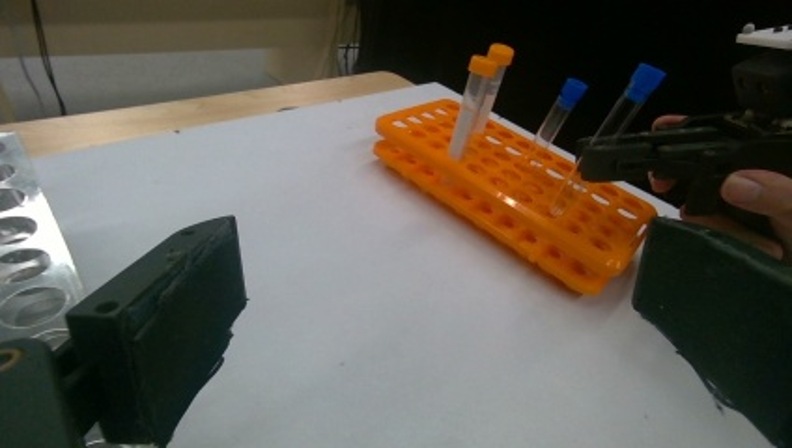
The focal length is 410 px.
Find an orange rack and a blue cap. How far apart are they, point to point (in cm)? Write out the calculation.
Orange rack: pixel (499, 185), depth: about 33.9 cm
Blue cap: pixel (647, 77), depth: about 24.9 cm
Difference in the image plane: about 9.1 cm
Depth difference = 33.9 - 24.9 = 9.0 cm
Total distance = sqrt(difference in the image plane^2 + depth difference^2) = sqrt(9.1^2 + 9.0^2) = 12.8 cm
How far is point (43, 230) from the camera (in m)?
0.172
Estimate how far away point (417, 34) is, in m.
1.409
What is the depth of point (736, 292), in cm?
7.0
